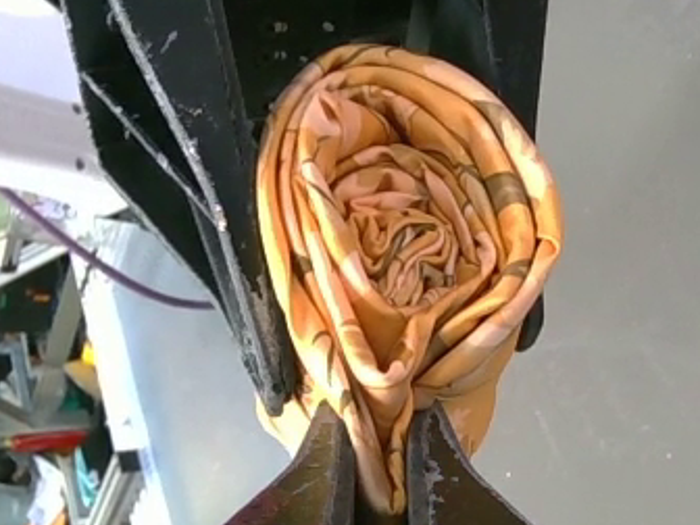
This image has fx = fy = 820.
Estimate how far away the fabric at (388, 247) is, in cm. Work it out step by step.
True span ≈ 6.1 cm
Edge pixels: (326, 401), (460, 71)
Span in the image = √((460 - 326)² + (401 - 71)²) = 356 px
Depth = focal length · true span / span in the image = 820 · 6.1 / 356 = 14.1 cm
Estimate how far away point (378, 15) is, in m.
0.174
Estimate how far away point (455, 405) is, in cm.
13.6
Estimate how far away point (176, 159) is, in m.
0.155
